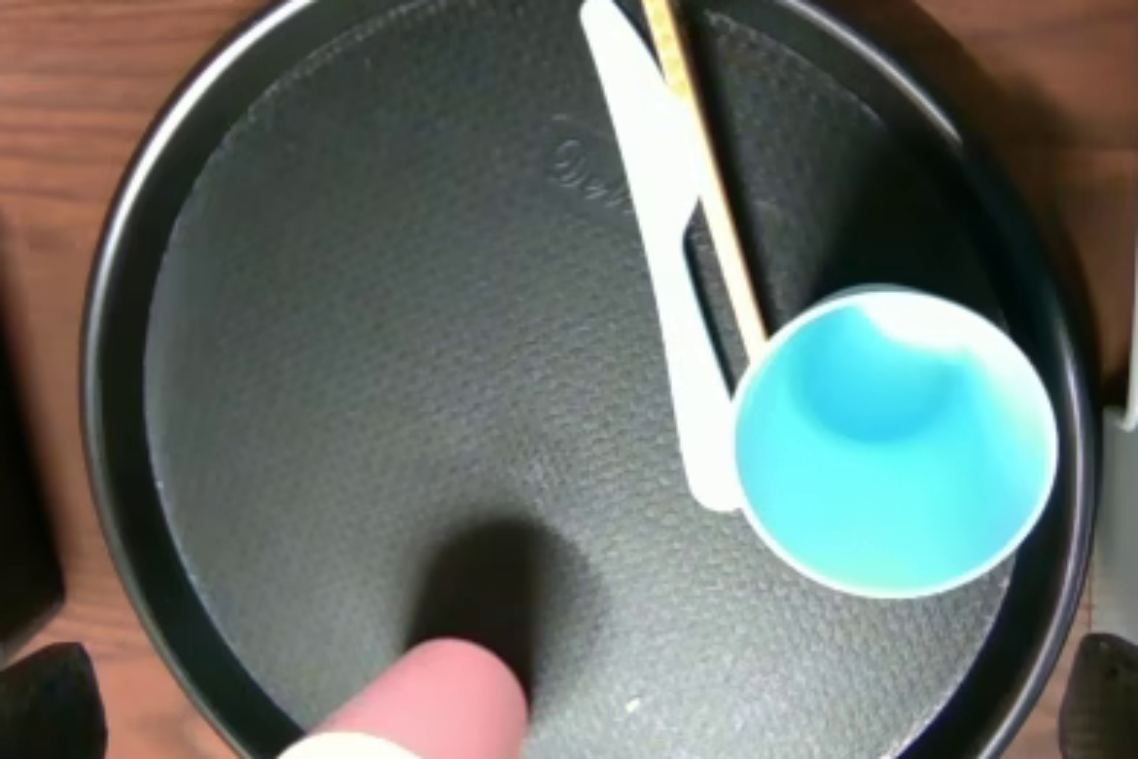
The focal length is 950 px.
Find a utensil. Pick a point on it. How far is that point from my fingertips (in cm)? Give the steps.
Where the fingertips would meet: at (579, 720), depth ≈ 9.5 cm
Utensil: at (643, 112), depth ≈ 30.0 cm
Forward = object depth - fingertip depth = 30.0 - 9.5 = 20.5 cm
Right of the fingertips ≈ 2.0 cm
Down from the fingertips ≈ -11.7 cm
Straight-line distance = √(forward² + right² + down²) = √(20.5² + 2.0² + (-11.7)²) = 23.7 cm
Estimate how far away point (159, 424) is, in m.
0.382
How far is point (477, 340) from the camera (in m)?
0.340
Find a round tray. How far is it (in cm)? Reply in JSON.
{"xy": [377, 421], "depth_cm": 35.7}
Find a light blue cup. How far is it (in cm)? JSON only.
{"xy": [897, 418], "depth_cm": 29.8}
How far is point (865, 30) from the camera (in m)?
0.270
